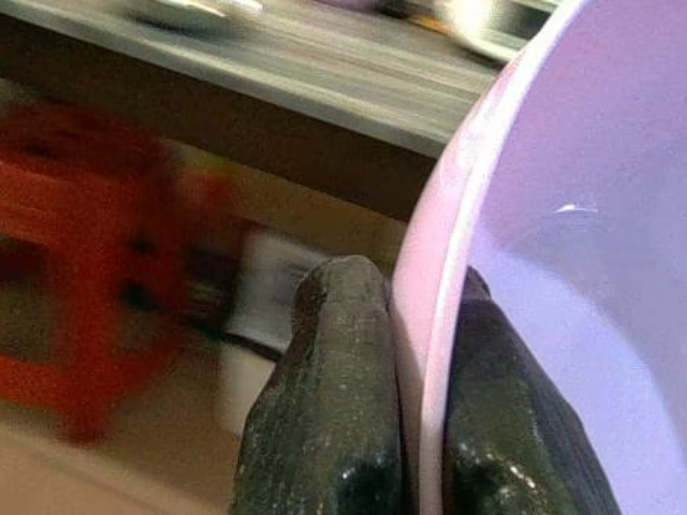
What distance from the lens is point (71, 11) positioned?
0.56m

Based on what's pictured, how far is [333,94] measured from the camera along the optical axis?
53.7cm

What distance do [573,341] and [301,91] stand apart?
16.98 inches

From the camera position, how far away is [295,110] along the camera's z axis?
0.52 m

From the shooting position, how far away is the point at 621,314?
138mm

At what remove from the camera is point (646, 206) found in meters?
0.13

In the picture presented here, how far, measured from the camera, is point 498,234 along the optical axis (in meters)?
0.12

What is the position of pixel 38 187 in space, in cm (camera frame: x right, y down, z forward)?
(-43.0, -10.0, 82.3)

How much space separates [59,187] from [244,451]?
0.86 meters

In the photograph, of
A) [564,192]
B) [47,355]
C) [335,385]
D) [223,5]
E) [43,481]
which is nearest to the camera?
[335,385]

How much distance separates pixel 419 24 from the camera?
100.8 centimetres

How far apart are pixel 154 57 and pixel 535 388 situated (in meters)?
0.54

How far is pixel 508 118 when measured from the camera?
0.210ft

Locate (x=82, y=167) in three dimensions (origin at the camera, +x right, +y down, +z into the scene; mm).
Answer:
(-374, -129, 838)

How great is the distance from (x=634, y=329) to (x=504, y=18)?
2.541 ft

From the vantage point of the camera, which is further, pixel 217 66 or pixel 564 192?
pixel 217 66

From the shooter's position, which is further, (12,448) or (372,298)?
(12,448)

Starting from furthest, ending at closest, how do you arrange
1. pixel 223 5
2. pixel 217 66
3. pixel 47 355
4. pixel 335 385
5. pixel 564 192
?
pixel 47 355, pixel 223 5, pixel 217 66, pixel 564 192, pixel 335 385

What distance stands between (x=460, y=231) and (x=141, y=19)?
0.61 meters

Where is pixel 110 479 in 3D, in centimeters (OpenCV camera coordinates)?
(-36.6, 34.8, 92.6)

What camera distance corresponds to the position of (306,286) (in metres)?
0.08
